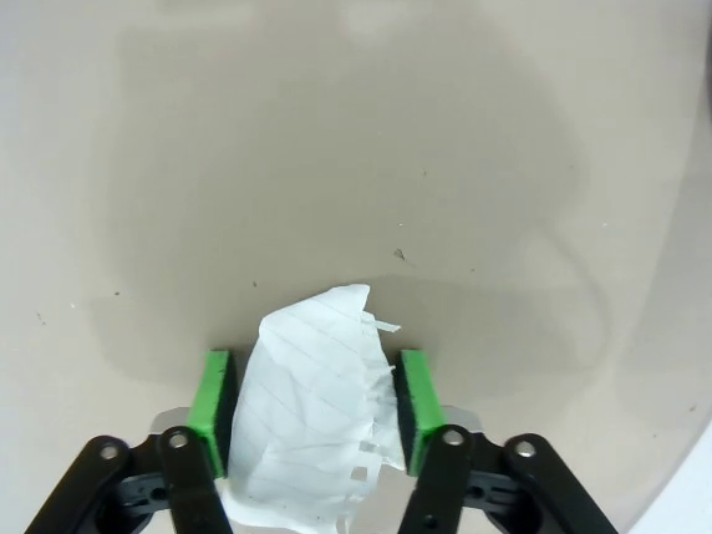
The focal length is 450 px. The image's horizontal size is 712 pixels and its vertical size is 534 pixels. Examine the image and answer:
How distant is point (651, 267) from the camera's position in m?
0.136

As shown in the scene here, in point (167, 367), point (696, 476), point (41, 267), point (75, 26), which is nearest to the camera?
point (75, 26)

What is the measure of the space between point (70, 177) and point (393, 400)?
115 mm

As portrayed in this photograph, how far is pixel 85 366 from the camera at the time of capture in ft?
0.470

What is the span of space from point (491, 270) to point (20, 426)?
0.214m

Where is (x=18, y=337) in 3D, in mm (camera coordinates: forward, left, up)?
(135, 127, -26)

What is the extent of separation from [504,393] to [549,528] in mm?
87

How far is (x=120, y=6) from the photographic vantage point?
87 millimetres

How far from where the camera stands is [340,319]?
0.128m

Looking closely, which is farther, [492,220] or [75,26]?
[492,220]

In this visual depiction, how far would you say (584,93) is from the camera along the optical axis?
0.346 feet

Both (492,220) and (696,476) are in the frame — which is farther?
(696,476)

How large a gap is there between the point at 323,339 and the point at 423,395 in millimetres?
32

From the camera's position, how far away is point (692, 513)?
27.5 centimetres

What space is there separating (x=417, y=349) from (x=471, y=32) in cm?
9.7

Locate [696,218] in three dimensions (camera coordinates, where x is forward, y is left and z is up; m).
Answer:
(0.127, -0.120, 0.017)

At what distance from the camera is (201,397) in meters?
0.112

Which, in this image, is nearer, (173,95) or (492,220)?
(173,95)

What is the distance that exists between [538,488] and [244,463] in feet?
0.252

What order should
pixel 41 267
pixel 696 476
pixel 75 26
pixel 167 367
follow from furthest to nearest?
pixel 696 476 → pixel 167 367 → pixel 41 267 → pixel 75 26

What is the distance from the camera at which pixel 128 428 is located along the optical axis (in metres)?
0.161

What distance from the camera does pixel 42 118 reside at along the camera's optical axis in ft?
0.322

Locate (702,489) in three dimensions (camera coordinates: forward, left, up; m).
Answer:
(0.248, -0.273, -0.175)
